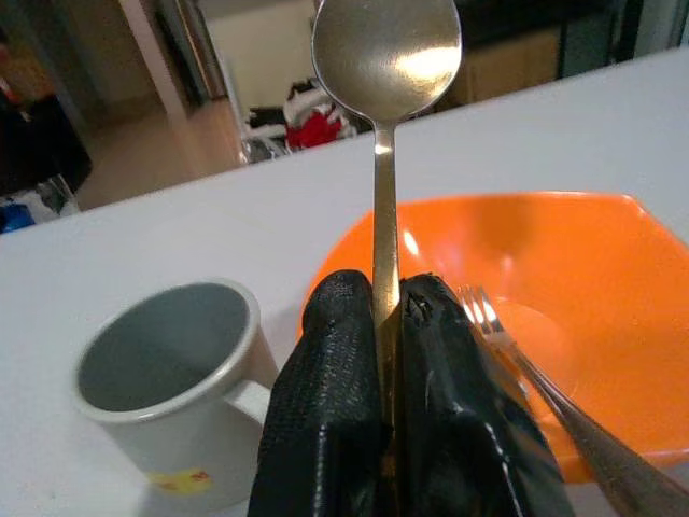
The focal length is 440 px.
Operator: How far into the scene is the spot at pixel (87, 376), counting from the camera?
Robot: 191 millimetres.
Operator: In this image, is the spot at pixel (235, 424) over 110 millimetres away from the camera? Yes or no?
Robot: Yes.
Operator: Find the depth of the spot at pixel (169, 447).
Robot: 178 millimetres.
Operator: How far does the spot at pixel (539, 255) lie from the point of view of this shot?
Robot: 265 millimetres.
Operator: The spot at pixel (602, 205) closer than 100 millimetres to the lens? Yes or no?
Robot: No.
